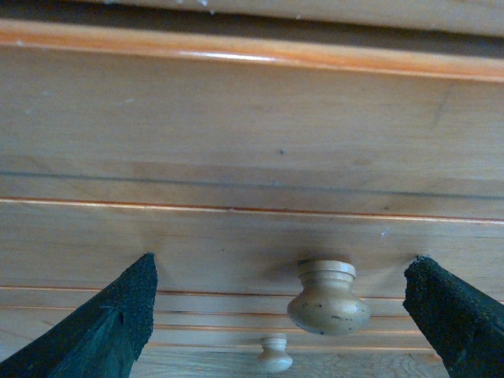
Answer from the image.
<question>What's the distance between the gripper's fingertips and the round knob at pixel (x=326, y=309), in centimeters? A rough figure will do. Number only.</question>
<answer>2</answer>
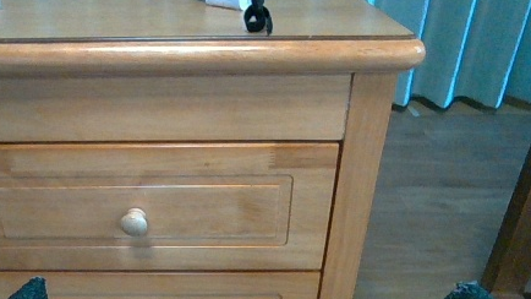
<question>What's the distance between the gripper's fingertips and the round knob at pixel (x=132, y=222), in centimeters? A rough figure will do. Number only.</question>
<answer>35</answer>
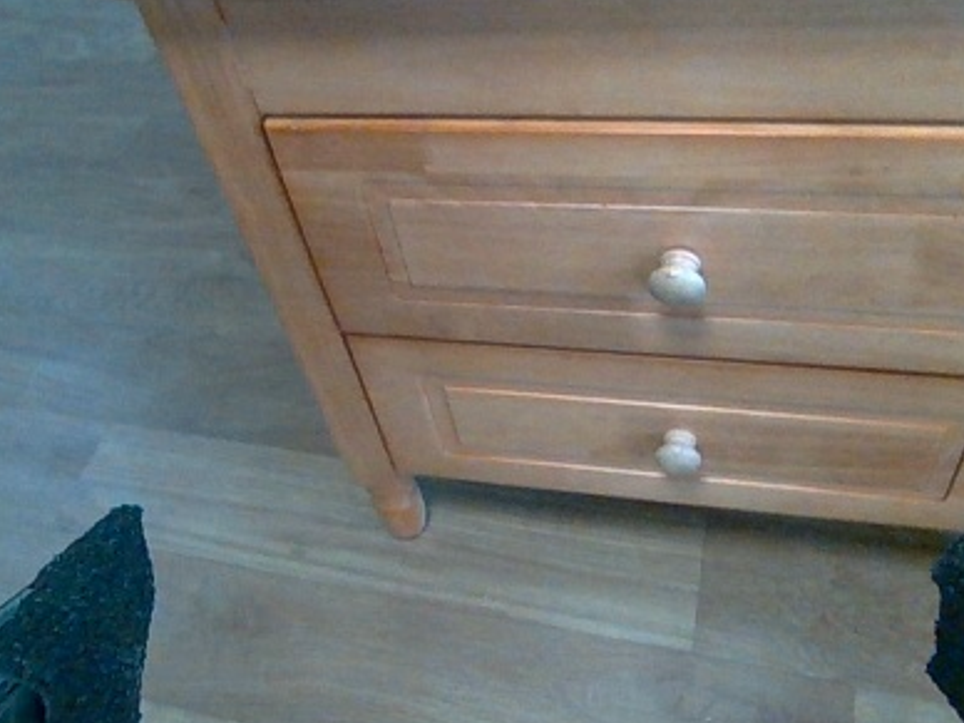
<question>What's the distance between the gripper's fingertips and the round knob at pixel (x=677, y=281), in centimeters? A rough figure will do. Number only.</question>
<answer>35</answer>
